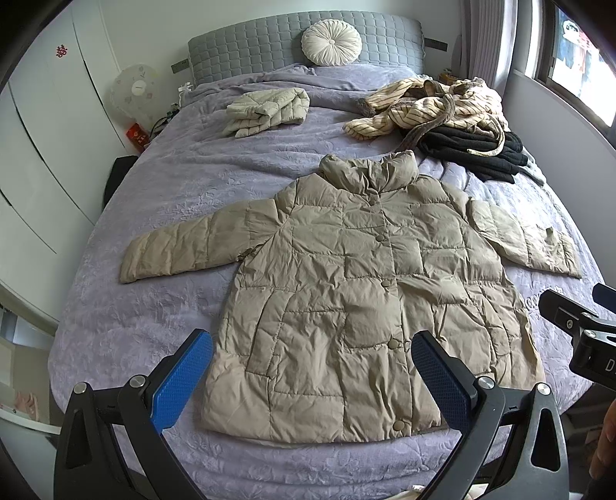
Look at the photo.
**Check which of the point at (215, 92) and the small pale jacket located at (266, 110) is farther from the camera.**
The point at (215, 92)

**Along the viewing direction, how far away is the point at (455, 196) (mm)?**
Around 444 mm

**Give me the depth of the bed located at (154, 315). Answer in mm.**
Around 393 mm

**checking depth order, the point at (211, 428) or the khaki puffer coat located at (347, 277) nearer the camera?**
The point at (211, 428)

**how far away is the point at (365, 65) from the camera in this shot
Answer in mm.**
Around 1093 mm

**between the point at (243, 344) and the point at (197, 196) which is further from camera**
The point at (197, 196)

